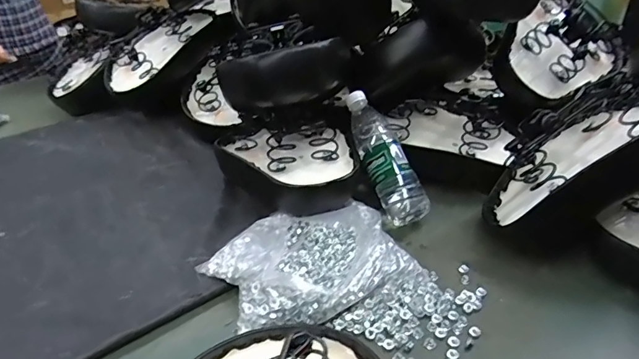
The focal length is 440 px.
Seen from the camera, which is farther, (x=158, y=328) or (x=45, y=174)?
(x=45, y=174)

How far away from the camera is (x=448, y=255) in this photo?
0.62 m

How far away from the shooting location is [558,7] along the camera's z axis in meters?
0.83

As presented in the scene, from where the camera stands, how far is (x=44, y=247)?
618mm

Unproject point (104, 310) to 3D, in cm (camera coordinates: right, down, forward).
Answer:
(-25.8, 15.7, 53.2)

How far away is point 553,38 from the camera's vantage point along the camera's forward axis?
74.4 cm

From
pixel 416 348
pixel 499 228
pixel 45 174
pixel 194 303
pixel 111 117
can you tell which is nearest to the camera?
pixel 416 348

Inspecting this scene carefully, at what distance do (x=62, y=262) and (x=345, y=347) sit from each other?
1.353 ft

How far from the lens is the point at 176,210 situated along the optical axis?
0.69 m

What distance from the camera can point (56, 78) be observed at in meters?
1.05

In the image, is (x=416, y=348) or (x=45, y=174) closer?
(x=416, y=348)

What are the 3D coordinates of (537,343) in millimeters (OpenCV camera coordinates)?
(245, 185, 498)

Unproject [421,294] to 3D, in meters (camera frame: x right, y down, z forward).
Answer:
(0.126, 0.142, 0.548)

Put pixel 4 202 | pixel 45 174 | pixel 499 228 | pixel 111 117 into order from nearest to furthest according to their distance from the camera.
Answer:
pixel 499 228, pixel 4 202, pixel 45 174, pixel 111 117

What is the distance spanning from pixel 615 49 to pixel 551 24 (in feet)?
0.59

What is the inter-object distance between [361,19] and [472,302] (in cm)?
47.9

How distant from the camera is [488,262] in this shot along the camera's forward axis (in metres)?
0.60

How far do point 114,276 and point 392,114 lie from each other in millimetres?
487

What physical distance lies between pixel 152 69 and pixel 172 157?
0.669 ft

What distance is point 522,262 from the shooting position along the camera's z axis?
1.965 feet

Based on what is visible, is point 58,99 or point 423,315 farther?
point 58,99

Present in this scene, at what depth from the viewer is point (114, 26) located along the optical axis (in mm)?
1057

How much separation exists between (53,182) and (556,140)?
0.83m
